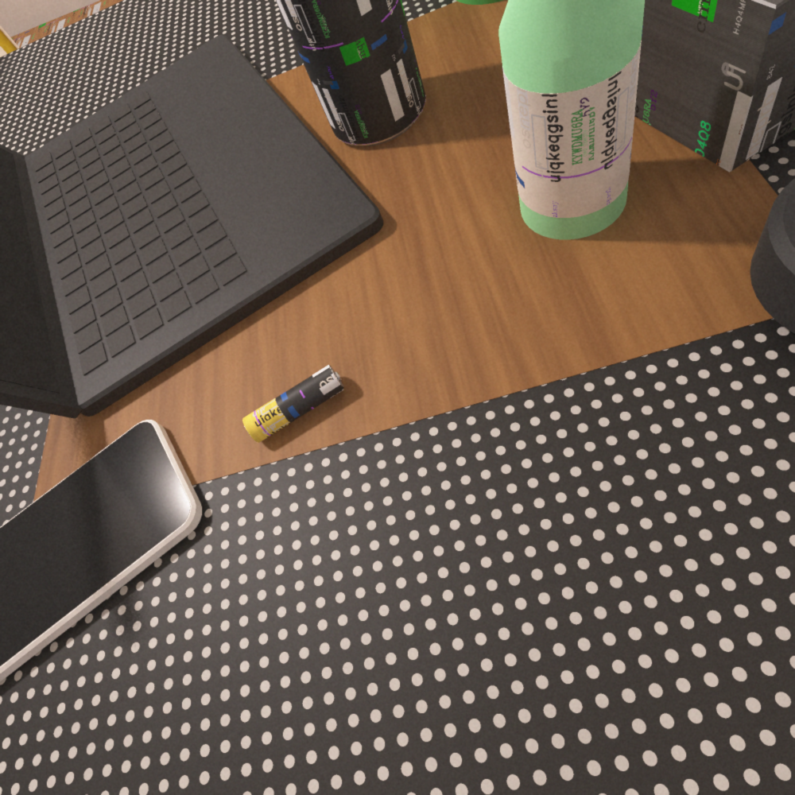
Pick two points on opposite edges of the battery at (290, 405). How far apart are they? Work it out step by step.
Physical size ≈ 5.2 cm
Opposite edges: (247, 432), (339, 375)
Size in the image = √((339 - 247)² + (432 - 375)²) = 108 px
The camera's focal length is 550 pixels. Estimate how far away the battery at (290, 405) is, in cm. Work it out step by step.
Depth = focal length × physical size / size in the image = 550 × 5.2 / 108 = 26.5 cm
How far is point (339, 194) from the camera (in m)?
0.33
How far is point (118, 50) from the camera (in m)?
0.55
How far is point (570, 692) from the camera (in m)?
0.19
